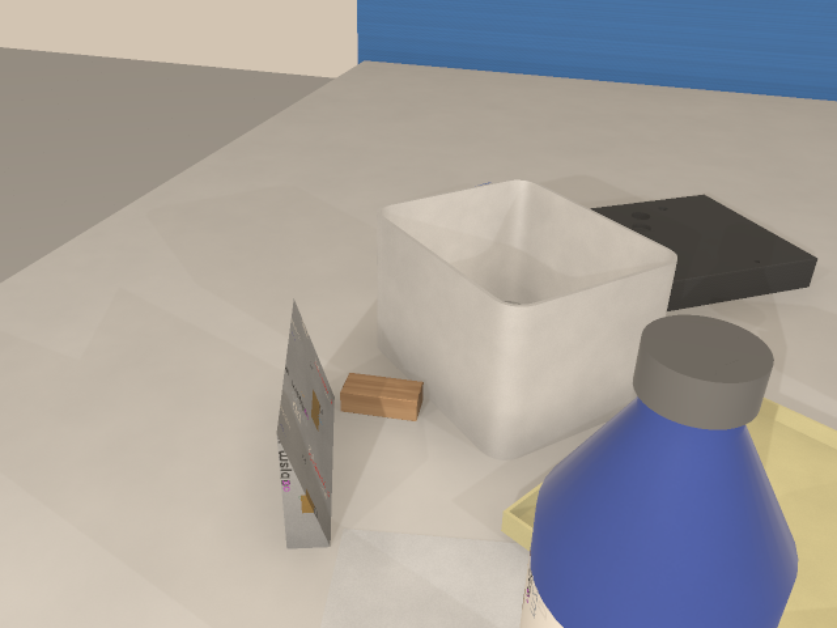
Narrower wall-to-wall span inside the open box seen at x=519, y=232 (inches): 4.7
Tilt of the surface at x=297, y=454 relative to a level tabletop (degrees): 74
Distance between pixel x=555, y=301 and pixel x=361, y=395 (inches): 5.3
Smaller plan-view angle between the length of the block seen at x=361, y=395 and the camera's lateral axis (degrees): 11
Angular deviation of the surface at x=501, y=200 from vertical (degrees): 0
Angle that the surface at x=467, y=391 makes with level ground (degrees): 90
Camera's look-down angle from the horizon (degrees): 30
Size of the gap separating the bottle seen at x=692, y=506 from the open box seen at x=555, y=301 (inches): 5.7
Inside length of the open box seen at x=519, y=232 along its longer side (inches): 5.7
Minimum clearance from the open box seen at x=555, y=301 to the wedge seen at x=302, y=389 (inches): 2.0
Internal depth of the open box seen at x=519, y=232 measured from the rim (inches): 3.8
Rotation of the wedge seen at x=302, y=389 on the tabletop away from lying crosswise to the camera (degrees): 86
